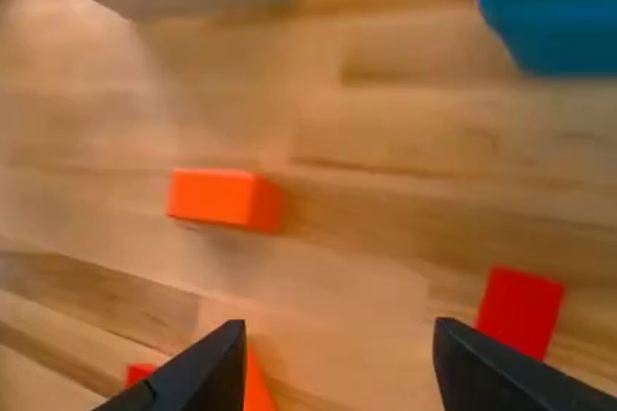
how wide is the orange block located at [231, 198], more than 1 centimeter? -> yep
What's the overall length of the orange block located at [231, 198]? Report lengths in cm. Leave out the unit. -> 6.7
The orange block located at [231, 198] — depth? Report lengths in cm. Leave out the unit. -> 25.7
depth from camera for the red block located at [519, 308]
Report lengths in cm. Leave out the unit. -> 20.9
